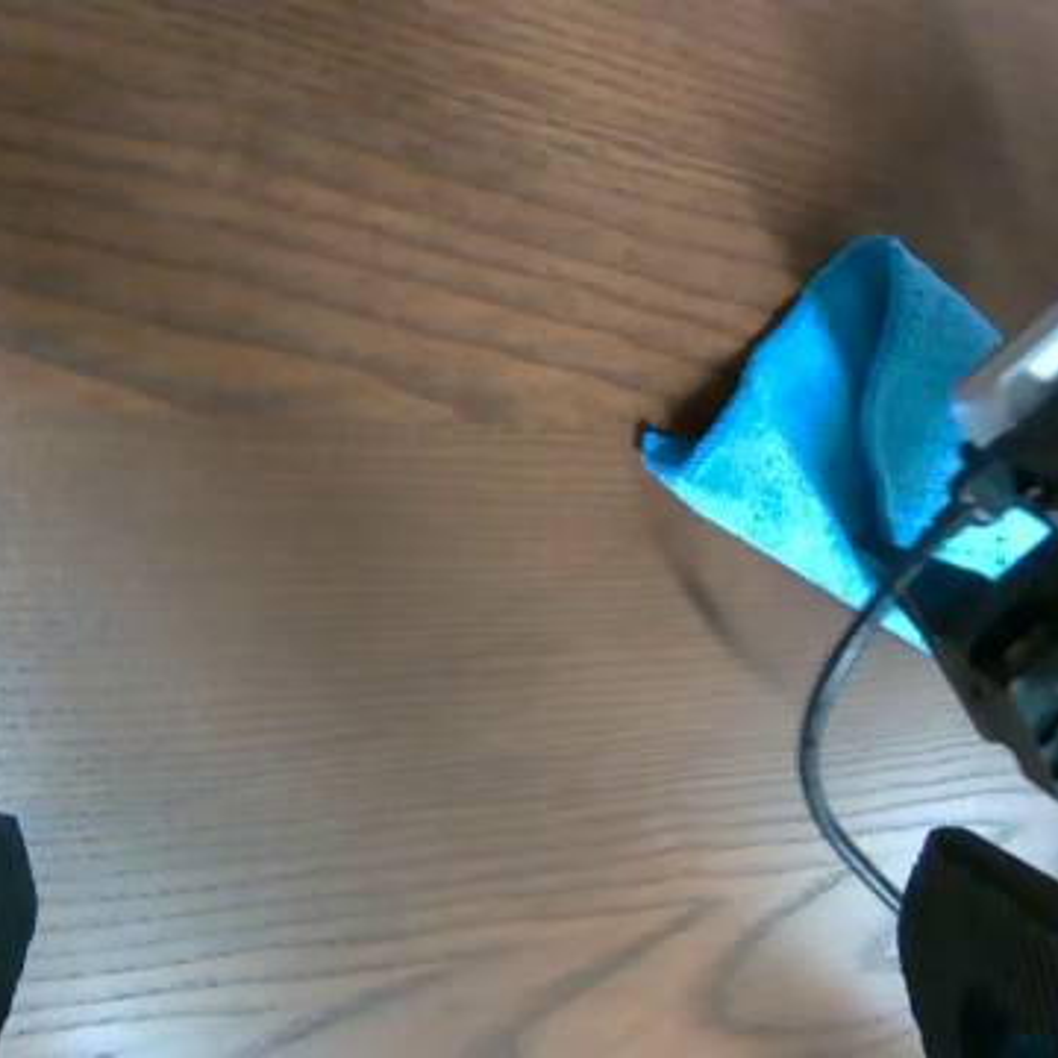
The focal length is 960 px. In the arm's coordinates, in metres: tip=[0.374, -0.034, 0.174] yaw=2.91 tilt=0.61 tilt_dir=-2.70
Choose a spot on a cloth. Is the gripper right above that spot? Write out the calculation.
Cloth: at (821, 468)
Where the gripper would land: (131, 598)
Offset right in the picture ≈ 0.228 m
Offset up in the picture ≈ 0.034 m
Picture right, in the arm's axes = (cos(yaw), sin(yaw)) = (cos(2.91), sin(2.91)) = (-0.973, 0.230)
Picture up, in the arm's axes = (-sin(yaw), cos(yaw)) = (-0.230, -0.973)
Move = offset right × picture right + offset up × picture up = 0.228 × (-0.973, 0.230) + 0.034 × (-0.230, -0.973) = (-0.230, 0.019) m
New position = tip + move = (0.374, -0.034) + (-0.230, 0.019) = (0.144, -0.015) m
Length of the move = √((-0.230)² + 0.019²) = 0.231 m
Lined up (within 0.02 m)? 0.231 ≥ 0.02, so no
